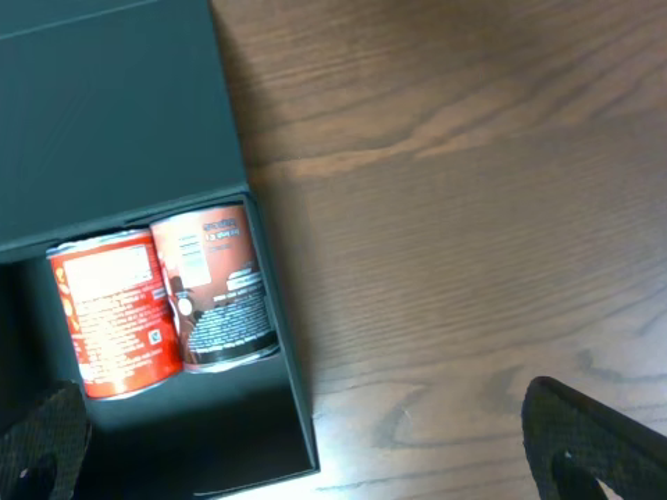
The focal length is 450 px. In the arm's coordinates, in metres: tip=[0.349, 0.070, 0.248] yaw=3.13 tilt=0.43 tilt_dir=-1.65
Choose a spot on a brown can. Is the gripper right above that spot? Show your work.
Brown can: at (204, 238)
Spot straight below the gripper: (289, 292)
Offset right in the picture ~ -0.053 m
Offset up in the picture ~ 0.041 m
Picture right, in the arm's axes = (cos(yaw), sin(yaw)) = (cos(3.13), sin(3.13)) = (-1.000, 0.012)
Picture up, in the arm's axes = (-sin(yaw), cos(yaw)) = (-0.012, -1.000)
Move = offset right * picture right + offset up * picture up = -0.053 * (-1.000, 0.012) + 0.041 * (-0.012, -1.000) = (0.053, -0.042) m
Target = tip + move = (0.349, 0.070) + (0.053, -0.042) = (0.402, 0.028) m
Distance to move = sqrt(0.053**2 + (-0.042)**2) = 0.068 m
Lined up (within 0.02 m)? 0.068 >= 0.02, so no
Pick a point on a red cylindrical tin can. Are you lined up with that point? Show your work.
Red cylindrical tin can: at (104, 268)
Spot straight below the gripper: (289, 292)
Offset right in the picture ~ -0.116 m
Offset up in the picture ~ 0.022 m
Picture right, in the arm's axes = (cos(yaw), sin(yaw)) = (cos(3.13), sin(3.13)) = (-1.000, 0.012)
Picture up, in the arm's axes = (-sin(yaw), cos(yaw)) = (-0.012, -1.000)
Move = offset right * picture right + offset up * picture up = -0.116 * (-1.000, 0.012) + 0.022 * (-0.012, -1.000) = (0.116, -0.023) m
Target = tip + move = (0.349, 0.070) + (0.116, -0.023) = (0.465, 0.047) m
Distance to move = sqrt(0.116**2 + (-0.023)**2) = 0.118 m
Lined up (within 0.02 m)? 0.118 >= 0.02, so no
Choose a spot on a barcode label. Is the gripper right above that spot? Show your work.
Barcode label: at (195, 268)
Spot straight below the gripper: (289, 292)
Offset right in the picture ~ -0.059 m
Offset up in the picture ~ 0.022 m
Picture right, in the arm's axes = (cos(yaw), sin(yaw)) = (cos(3.13), sin(3.13)) = (-1.000, 0.012)
Picture up, in the arm's axes = (-sin(yaw), cos(yaw)) = (-0.012, -1.000)
Move = offset right * picture right + offset up * picture up = -0.059 * (-1.000, 0.012) + 0.022 * (-0.012, -1.000) = (0.059, -0.023) m
Target = tip + move = (0.349, 0.070) + (0.059, -0.023) = (0.408, 0.047) m
Distance to move = sqrt(0.059**2 + (-0.023)**2) = 0.063 m
Lined up (within 0.02 m)? 0.063 >= 0.02, so no
